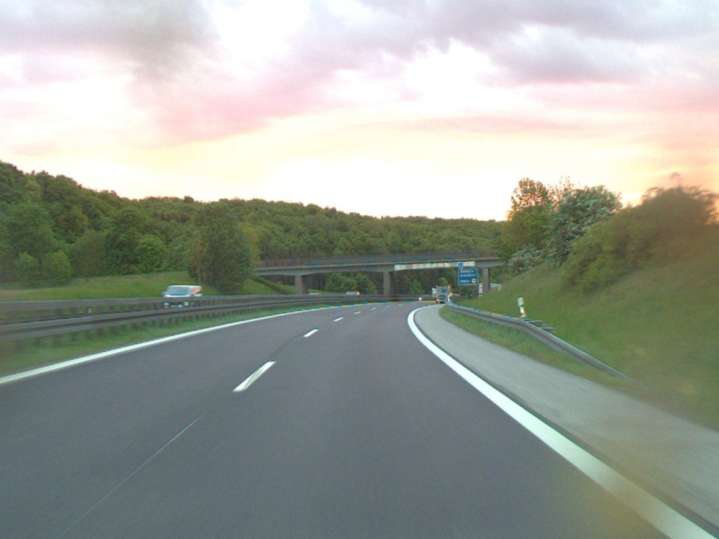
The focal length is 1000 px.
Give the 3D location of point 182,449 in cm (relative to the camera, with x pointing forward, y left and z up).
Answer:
(957, 169, -164)

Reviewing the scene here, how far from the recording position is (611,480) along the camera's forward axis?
27.0 feet

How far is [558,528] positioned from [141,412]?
277 inches

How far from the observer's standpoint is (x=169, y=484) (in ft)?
25.6

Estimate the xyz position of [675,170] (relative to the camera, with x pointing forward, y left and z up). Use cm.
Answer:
(4070, -1286, 382)

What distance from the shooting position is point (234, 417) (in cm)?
1210

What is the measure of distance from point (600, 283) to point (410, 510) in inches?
1469

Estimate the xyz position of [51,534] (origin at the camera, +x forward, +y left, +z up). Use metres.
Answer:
(6.23, 1.92, -1.58)

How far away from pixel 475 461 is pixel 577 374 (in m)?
9.65

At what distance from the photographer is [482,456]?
943 cm

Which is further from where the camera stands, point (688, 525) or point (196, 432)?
point (196, 432)

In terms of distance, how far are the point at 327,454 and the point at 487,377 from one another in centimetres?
884

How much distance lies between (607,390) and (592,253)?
33.6 m

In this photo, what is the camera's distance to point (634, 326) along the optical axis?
26.8 meters

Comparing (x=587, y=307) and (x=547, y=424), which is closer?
(x=547, y=424)

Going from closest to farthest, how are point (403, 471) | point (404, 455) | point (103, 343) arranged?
point (403, 471) < point (404, 455) < point (103, 343)

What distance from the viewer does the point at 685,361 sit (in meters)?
18.0

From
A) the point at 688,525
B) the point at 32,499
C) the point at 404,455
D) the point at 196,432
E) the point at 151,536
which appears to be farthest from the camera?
the point at 196,432

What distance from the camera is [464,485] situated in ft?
25.9

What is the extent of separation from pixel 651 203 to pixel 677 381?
100ft

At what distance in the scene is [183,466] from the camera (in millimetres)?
8813

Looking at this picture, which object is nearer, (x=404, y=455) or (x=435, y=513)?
(x=435, y=513)

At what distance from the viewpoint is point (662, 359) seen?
19.4 m
